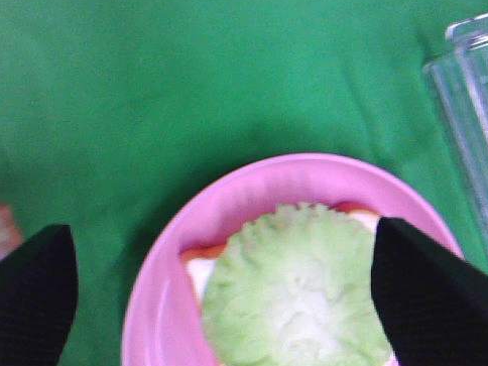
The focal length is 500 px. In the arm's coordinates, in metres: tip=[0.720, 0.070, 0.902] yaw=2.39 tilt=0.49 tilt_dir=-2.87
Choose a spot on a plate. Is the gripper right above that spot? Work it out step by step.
Plate: pixel (166, 354)
Where the gripper would land: (135, 193)
Gap right in the image ≈ 0.017 m
Gap up in the image ≈ -0.087 m
Image right, in the arm's axes = (cos(yaw), sin(yaw)) = (cos(2.39), sin(2.39)) = (-0.731, 0.683)
Image up, in the arm's axes = (-sin(yaw), cos(yaw)) = (-0.683, -0.731)
Move = gap right × image right + gap up × image up = 0.017 × (-0.731, 0.683) + (-0.087) × (-0.683, -0.731) = (0.047, 0.075) m
New position = tip + move = (0.720, 0.070) + (0.047, 0.075) = (0.767, 0.145) m
Distance to move = √(0.047² + 0.075²) = 0.089 m
Lined up (within 0.02 m)? 0.089 ≥ 0.02, so no
